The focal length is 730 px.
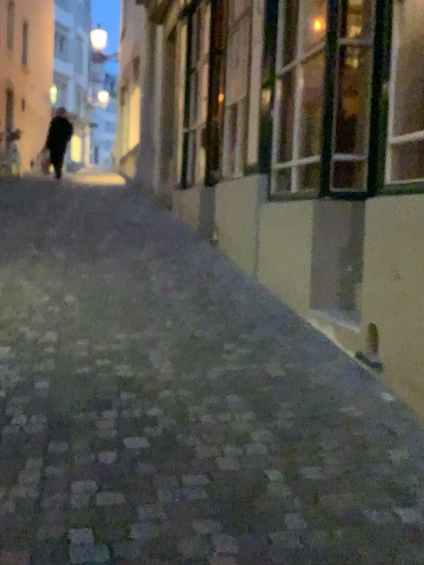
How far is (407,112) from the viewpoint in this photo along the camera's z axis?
3666 mm

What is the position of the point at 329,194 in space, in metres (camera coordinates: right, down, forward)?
(0.79, -0.59, 4.96)

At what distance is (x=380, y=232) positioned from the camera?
374cm

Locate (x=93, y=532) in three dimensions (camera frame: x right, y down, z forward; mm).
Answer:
(-361, 760, 2275)

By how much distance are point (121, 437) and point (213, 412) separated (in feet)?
1.43

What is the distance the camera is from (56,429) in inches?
116

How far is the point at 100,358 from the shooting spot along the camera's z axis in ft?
12.3

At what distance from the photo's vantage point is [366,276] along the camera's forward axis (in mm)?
3885

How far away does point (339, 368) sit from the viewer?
3810mm

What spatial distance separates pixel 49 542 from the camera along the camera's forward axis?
2.20 meters

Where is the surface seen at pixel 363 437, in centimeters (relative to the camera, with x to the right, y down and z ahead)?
(61, 62, 303)

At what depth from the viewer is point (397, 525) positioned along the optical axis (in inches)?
95.5

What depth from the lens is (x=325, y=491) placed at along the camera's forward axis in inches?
102
